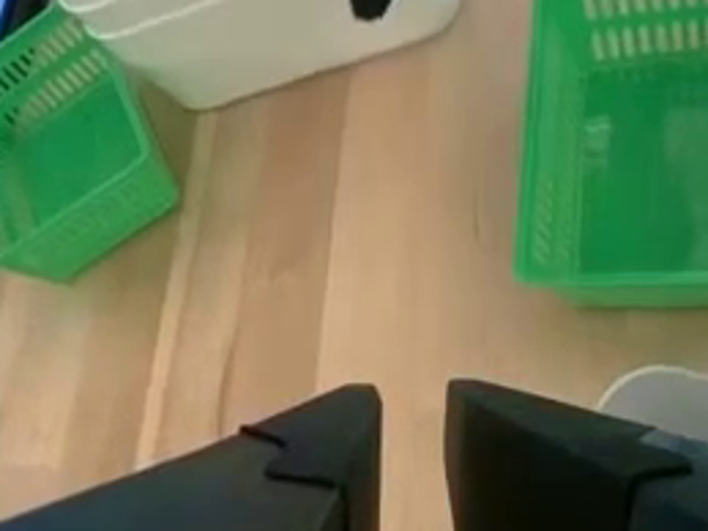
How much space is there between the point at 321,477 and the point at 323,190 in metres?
0.37

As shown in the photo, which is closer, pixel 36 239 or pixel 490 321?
pixel 490 321

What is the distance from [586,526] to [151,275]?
40.7cm

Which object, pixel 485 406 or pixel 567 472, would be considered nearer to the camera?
pixel 567 472

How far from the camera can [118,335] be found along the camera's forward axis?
447 millimetres

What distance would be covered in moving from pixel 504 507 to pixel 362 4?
292 mm

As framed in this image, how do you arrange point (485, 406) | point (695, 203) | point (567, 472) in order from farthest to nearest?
point (695, 203)
point (485, 406)
point (567, 472)

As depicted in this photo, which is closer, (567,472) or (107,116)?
(567,472)

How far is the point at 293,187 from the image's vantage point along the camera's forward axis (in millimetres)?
443

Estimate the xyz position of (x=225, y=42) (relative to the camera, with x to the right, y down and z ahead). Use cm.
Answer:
(-6.2, -10.7, 42.5)

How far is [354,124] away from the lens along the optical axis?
1.463 feet

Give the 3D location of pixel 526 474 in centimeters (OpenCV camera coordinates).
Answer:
(1.5, 1.9, 7.9)

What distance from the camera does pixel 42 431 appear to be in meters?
0.44

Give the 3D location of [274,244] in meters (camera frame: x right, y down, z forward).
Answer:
(-0.040, -0.010, 0.433)

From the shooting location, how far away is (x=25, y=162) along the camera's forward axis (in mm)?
526

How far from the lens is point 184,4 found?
0.40m

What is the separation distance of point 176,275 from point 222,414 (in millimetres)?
82

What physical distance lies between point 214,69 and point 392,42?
90mm

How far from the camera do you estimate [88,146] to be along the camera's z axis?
0.51 meters

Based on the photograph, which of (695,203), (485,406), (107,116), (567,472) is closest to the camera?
(567,472)

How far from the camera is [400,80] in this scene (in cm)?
44.5

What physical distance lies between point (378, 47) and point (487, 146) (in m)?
0.08

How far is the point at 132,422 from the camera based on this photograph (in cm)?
42.2
